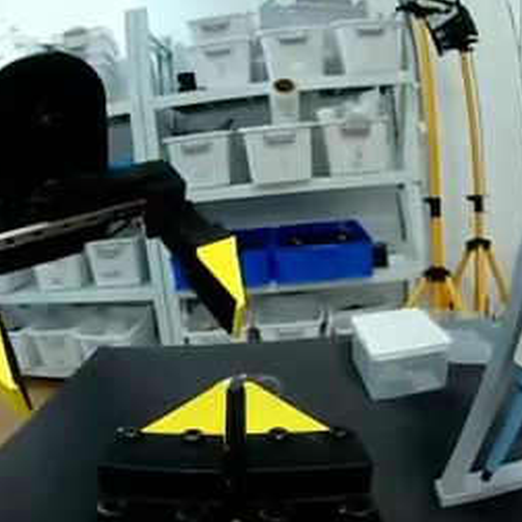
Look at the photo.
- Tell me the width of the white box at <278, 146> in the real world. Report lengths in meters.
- Somewhere near 0.247 m.
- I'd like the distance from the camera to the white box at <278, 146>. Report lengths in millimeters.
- 1692 mm from the camera.
